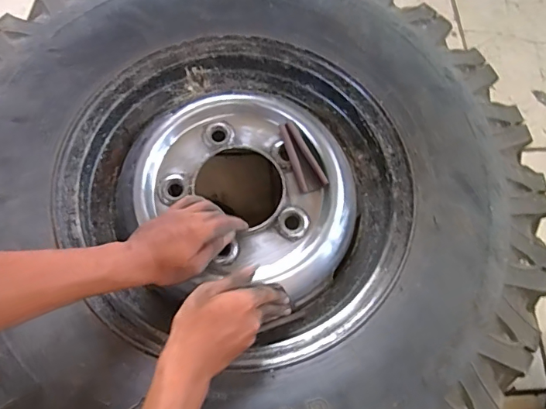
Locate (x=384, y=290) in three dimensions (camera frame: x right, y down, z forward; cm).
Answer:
(13.1, 10.2, 53.5)

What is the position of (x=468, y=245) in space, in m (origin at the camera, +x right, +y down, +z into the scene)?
(0.221, 0.047, 0.515)

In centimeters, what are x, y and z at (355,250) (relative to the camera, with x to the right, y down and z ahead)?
(10.9, 6.1, 60.1)

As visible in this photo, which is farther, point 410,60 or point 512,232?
point 410,60

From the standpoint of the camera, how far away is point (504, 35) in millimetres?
864

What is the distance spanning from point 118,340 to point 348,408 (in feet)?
0.825

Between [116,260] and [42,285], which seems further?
[116,260]

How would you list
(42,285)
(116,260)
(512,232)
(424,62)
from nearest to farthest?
(42,285)
(116,260)
(512,232)
(424,62)

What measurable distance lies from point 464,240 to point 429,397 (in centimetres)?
17.5

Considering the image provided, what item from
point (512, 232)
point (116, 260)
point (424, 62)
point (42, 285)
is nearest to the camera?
point (42, 285)

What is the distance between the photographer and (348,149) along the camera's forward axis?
642 millimetres

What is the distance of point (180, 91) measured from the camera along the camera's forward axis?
651mm

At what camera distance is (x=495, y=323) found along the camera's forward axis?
1.633 feet

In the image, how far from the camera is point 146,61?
609 millimetres

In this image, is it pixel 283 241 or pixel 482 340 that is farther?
pixel 283 241

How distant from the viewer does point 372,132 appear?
0.615 meters

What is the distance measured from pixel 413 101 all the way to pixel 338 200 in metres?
0.164

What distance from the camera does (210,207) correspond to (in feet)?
1.797

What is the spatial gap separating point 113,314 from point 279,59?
402 millimetres

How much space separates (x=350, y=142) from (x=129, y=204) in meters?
0.312

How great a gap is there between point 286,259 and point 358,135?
21.1cm

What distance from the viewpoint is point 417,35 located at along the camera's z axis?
2.001ft

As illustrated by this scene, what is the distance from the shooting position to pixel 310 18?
617 millimetres
